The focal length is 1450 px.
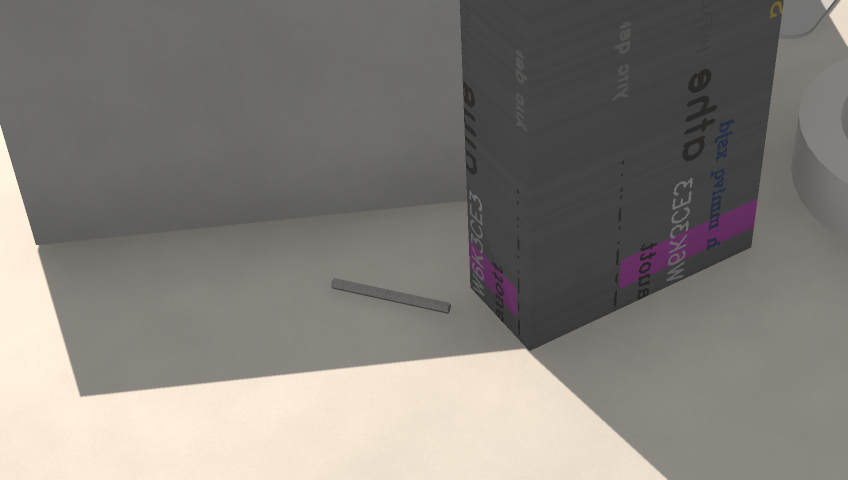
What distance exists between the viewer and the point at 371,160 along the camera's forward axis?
517mm

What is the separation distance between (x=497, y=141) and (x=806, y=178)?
14.1cm

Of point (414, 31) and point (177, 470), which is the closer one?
point (177, 470)

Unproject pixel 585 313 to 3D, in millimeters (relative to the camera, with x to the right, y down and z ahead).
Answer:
(53, 24, 480)

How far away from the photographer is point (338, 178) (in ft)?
1.71

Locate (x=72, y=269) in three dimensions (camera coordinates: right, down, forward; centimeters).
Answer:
(-12.5, 1.1, 51.8)

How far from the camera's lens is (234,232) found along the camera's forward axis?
0.53 m

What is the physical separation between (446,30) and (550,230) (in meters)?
0.08

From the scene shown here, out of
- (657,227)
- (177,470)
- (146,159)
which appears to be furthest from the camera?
(146,159)

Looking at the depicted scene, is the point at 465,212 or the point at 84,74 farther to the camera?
the point at 465,212

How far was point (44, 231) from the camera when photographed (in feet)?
1.71

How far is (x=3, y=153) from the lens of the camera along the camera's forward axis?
572mm

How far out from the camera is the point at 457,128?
1.678ft

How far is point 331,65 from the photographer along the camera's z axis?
0.49m

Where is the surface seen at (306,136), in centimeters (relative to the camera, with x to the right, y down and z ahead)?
(-4.1, -3.6, 50.7)

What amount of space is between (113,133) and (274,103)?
0.184ft

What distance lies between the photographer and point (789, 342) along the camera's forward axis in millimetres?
474

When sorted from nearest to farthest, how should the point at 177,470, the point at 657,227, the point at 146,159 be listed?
the point at 177,470, the point at 657,227, the point at 146,159

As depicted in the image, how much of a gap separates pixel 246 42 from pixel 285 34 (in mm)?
13

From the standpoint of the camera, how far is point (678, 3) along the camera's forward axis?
0.42 m

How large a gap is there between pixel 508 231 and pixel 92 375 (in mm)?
145

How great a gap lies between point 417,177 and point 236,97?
7.3 centimetres
